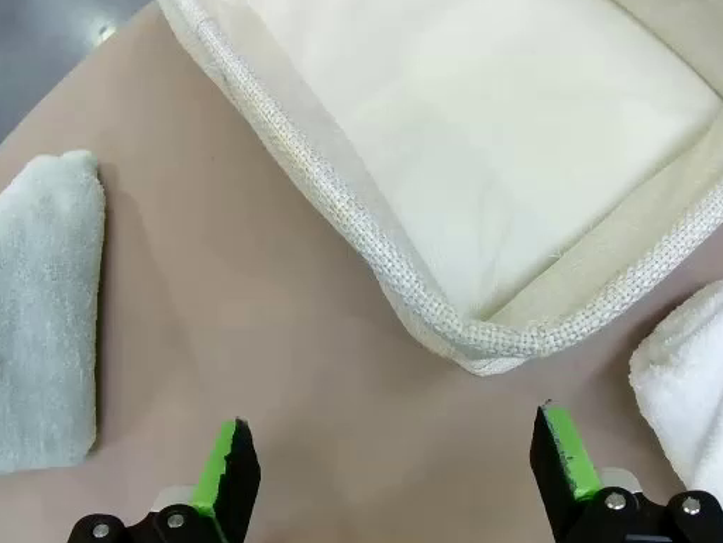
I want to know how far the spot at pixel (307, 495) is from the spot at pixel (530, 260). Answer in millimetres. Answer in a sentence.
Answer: The direct distance between the spot at pixel (307, 495) and the spot at pixel (530, 260) works out to 161 millimetres.
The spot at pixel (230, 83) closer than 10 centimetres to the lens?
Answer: No.
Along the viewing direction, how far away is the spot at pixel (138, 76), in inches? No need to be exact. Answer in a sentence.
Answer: From where the picture was taken, the spot at pixel (138, 76) is about 12 inches away.
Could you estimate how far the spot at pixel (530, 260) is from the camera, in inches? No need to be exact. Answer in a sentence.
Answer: The depth of the spot at pixel (530, 260) is 9 inches.
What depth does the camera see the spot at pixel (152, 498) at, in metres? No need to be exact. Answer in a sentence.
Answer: Along the camera's viewing axis, the spot at pixel (152, 498) is 0.26 metres out.
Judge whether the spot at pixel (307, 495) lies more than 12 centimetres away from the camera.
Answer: Yes.
